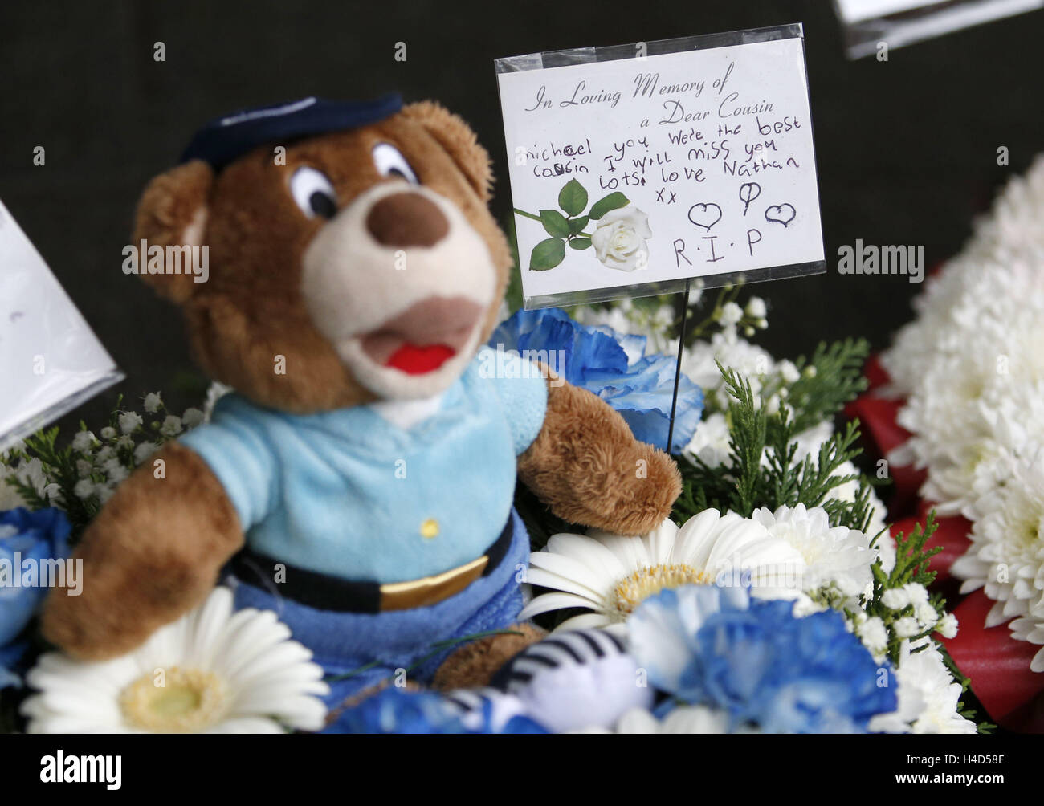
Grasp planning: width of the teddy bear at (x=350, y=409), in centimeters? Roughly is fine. That'd be about 18 centimeters.
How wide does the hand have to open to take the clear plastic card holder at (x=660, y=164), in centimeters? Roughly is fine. Best guess: 11 centimeters.
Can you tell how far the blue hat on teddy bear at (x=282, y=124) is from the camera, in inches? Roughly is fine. It's 17 inches away.
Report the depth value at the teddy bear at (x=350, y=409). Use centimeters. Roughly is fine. It's roughly 45 centimeters from the lens.
